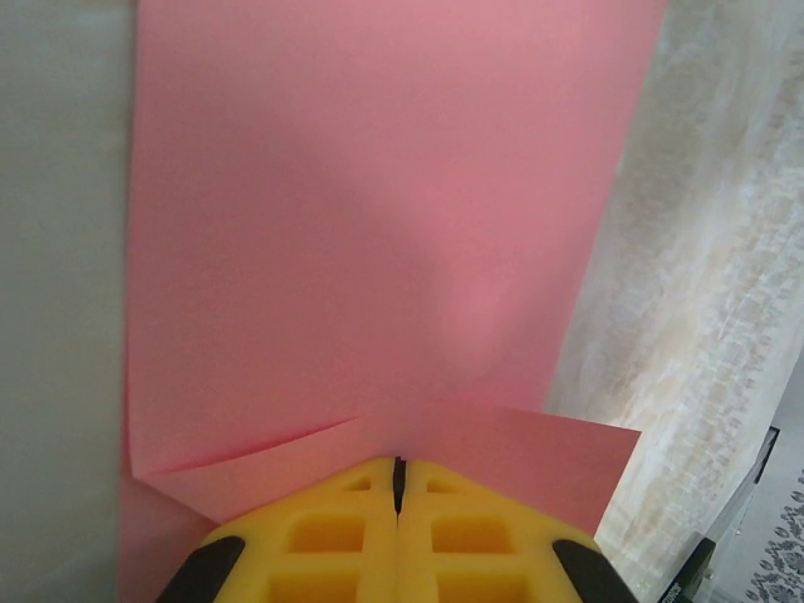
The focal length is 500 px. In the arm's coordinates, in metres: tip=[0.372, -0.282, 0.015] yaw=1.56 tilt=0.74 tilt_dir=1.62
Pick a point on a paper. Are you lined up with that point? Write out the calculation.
Paper: pixel (372, 181)
Where the gripper would land if lowered straight down: (388, 478)
Gap right in the image: about -0.004 m
Gap up in the image: about 0.057 m
Image right, in the arm's axes = (cos(yaw), sin(yaw)) = (cos(1.56), sin(1.56)) = (0.011, 1.000)
Image up, in the arm's axes = (-sin(yaw), cos(yaw)) = (-1.000, 0.011)
Move = gap right * image right + gap up * image up = -0.004 * (0.011, 1.000) + 0.057 * (-1.000, 0.011) = (-0.057, -0.003) m
Target = tip + move = (0.372, -0.282) + (-0.057, -0.003) = (0.315, -0.285) m
Length of the move = sqrt((-0.057)^2 + (-0.003)^2) = 0.057 m
Lined up (within 0.02 m)? 0.057 >= 0.02, so no
